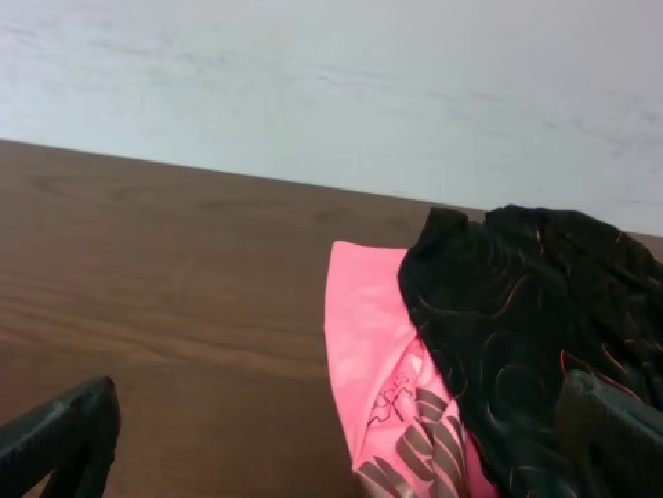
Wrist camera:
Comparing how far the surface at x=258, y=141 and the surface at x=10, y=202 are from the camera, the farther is the surface at x=258, y=141.
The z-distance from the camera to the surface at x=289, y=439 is 11.0 in.
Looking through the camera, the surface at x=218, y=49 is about 21.1 in away.
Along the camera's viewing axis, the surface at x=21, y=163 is 21.4 in out.
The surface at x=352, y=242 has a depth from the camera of 19.5 in.
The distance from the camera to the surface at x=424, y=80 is 21.5 in.
